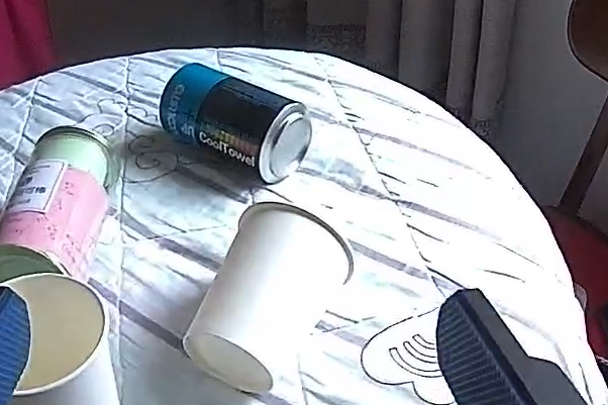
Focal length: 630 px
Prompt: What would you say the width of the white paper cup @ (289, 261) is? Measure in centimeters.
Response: 5.6 centimeters

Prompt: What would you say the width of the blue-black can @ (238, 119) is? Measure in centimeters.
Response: 5.9 centimeters

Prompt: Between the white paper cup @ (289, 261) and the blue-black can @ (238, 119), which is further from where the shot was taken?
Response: the blue-black can

